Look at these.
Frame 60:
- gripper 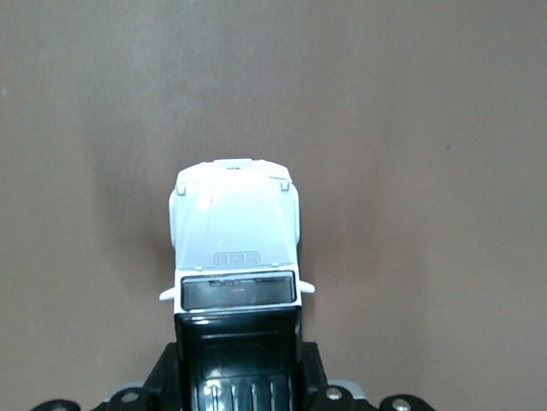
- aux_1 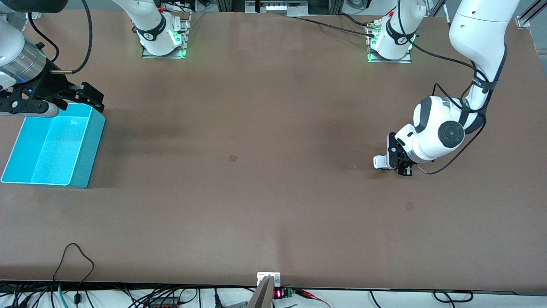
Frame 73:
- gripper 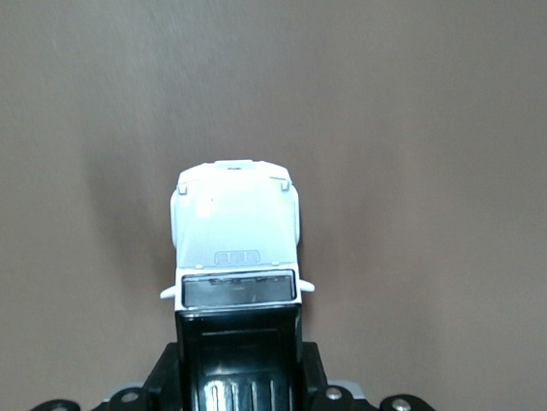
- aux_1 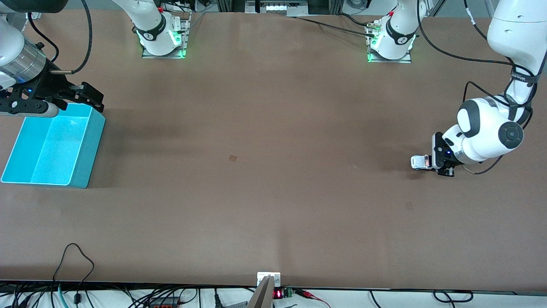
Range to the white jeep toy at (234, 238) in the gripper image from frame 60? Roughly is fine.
0.13 m

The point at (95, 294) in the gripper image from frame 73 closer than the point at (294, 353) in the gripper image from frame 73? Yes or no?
no

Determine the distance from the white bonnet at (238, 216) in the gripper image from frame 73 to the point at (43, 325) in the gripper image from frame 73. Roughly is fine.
0.11 m

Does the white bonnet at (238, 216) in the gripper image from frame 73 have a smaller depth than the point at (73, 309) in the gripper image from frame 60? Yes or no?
yes

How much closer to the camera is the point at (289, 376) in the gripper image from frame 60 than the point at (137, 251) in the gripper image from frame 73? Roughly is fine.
0.04 m

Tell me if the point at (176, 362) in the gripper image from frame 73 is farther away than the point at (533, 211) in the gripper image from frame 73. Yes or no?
no

